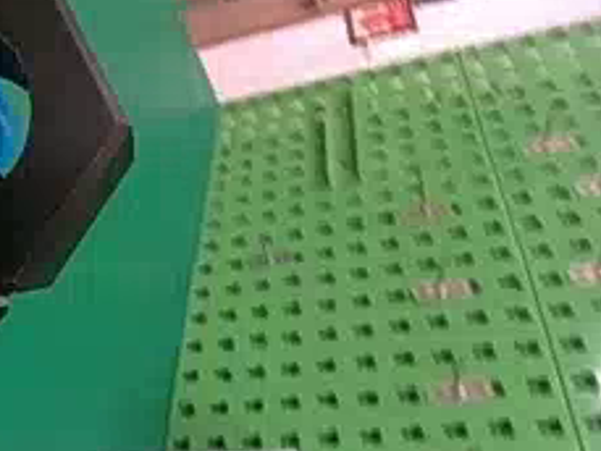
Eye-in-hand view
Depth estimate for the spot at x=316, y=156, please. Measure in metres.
1.057 metres

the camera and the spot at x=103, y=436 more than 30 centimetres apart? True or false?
true

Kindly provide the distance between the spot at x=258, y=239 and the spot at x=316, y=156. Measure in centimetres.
20.9 centimetres

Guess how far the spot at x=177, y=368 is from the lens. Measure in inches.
31.8 inches

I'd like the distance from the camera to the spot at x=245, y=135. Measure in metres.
1.156 metres

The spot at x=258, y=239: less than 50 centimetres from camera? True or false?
false

